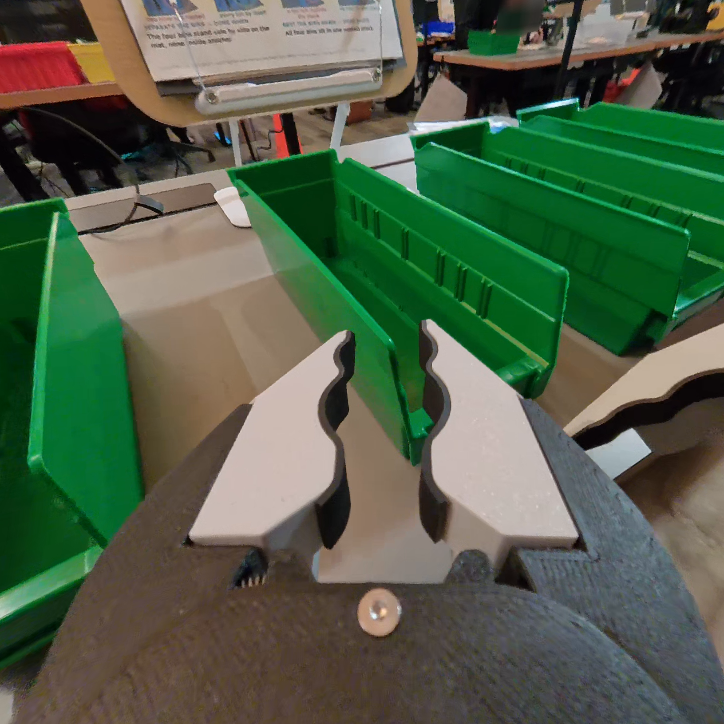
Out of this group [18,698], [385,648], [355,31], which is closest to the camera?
[385,648]

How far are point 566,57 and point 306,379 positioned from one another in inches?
61.83

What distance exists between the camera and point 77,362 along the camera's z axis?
191mm

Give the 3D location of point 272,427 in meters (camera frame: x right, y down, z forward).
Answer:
(-0.021, 0.016, 0.088)

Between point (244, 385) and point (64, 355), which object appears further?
point (244, 385)

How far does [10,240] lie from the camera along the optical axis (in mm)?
296

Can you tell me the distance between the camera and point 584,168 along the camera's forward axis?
0.319 meters

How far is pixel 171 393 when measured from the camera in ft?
0.912

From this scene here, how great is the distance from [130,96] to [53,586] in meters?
0.428

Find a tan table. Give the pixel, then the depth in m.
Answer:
(199, 311), 0.354 m

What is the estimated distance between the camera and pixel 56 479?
123 millimetres

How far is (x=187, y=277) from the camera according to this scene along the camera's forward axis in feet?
1.321

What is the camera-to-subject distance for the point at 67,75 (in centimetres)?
133.0

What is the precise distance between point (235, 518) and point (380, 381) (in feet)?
0.384

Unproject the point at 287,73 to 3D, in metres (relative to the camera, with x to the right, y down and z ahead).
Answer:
(-0.080, -0.314, 0.406)

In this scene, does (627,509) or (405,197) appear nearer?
(627,509)

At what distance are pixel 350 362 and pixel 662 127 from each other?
19.18 inches

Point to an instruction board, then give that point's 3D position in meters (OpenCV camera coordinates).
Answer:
(245, 12), at (-0.116, -0.351, 0.378)

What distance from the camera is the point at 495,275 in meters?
0.208
